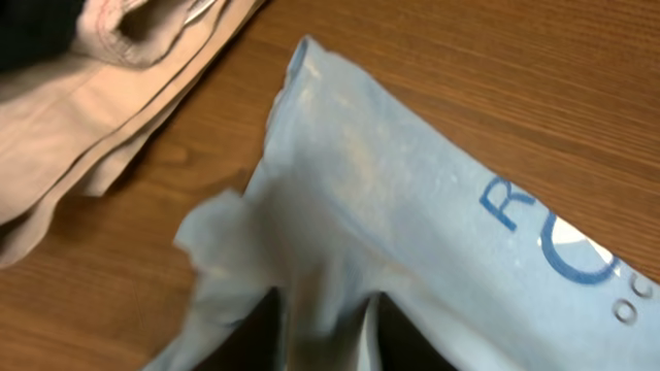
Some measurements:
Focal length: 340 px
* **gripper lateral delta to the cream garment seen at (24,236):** left: 134 millimeters
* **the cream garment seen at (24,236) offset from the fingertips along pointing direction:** 50 millimeters
